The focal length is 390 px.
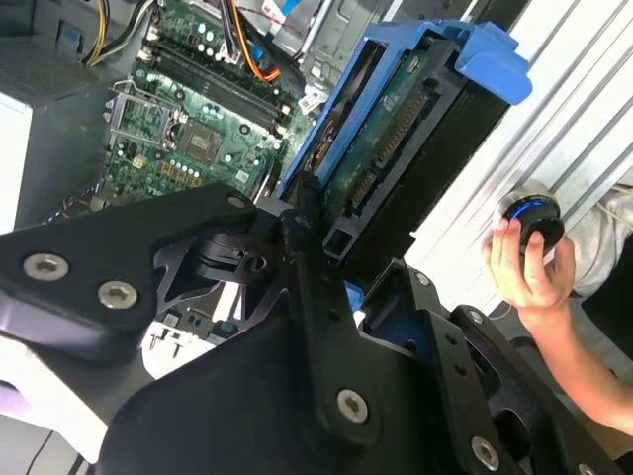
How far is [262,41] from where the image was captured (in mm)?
335

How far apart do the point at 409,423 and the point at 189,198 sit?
72 millimetres

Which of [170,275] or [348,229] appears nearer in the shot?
[170,275]

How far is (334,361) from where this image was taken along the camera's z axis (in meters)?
0.069

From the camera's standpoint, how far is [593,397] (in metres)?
0.592

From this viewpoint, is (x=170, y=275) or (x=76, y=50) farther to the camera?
(x=76, y=50)

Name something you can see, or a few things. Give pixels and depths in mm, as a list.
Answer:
- black knob (531, 221): 430 mm

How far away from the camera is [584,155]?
441 mm

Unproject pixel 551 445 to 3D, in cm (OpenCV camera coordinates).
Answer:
(5.1, 4.5, 8.3)

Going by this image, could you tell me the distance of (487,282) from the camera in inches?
21.08

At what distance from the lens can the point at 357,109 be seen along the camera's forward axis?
0.152 metres

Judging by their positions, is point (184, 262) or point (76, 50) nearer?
point (184, 262)

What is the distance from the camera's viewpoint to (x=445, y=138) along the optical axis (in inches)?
4.31

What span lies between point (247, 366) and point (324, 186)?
0.319ft

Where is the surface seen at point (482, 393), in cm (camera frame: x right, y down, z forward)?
(3.4, 3.2, 8.0)

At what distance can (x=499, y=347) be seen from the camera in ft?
0.352

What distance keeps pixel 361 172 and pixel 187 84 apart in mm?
339

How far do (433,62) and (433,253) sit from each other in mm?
433
